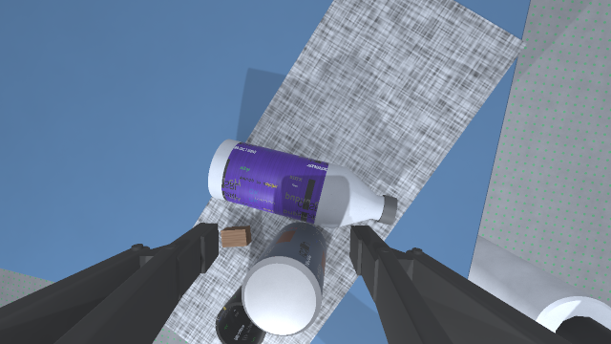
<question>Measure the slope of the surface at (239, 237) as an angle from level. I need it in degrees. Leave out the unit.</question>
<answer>0</answer>
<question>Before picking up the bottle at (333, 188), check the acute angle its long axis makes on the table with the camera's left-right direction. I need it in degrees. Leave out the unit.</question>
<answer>13</answer>
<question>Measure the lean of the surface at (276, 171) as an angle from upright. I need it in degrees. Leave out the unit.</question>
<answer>65</answer>
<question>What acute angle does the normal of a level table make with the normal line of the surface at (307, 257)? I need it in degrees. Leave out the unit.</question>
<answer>90</answer>
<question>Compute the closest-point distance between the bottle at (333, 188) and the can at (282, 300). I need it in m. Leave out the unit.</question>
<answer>0.010</answer>
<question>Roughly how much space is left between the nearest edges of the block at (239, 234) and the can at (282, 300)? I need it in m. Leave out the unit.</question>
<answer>0.030</answer>
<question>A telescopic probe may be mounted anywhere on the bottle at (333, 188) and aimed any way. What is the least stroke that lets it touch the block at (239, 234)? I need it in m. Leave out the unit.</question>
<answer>0.035</answer>
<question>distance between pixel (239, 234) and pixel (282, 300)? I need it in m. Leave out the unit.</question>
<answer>0.130</answer>
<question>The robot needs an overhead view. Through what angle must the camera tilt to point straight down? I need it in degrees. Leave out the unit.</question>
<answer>7</answer>
